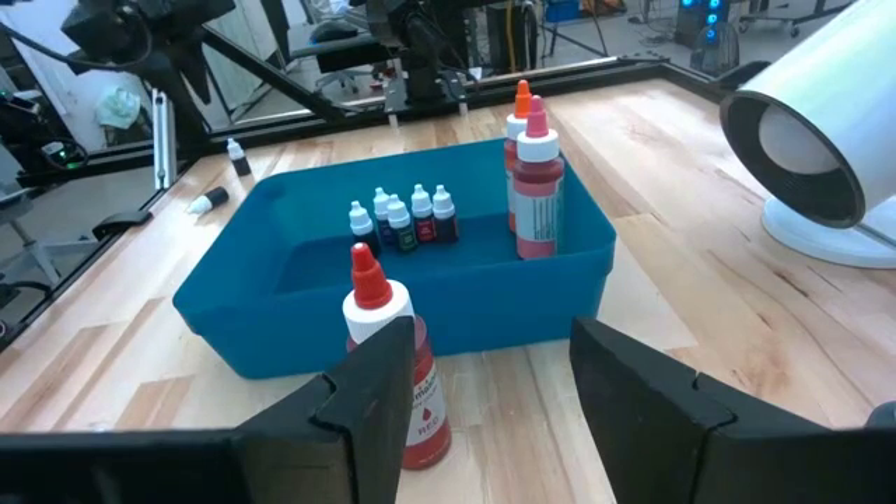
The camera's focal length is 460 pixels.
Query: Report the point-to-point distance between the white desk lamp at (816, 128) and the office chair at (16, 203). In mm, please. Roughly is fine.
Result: 783
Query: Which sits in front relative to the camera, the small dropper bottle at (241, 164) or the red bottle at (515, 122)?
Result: red bottle
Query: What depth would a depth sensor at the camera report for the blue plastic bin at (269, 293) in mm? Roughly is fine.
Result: 357
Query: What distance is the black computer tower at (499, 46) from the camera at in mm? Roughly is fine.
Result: 1660
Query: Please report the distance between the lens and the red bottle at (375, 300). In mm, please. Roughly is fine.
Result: 176
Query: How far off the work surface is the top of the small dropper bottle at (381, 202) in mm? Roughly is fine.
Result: 52
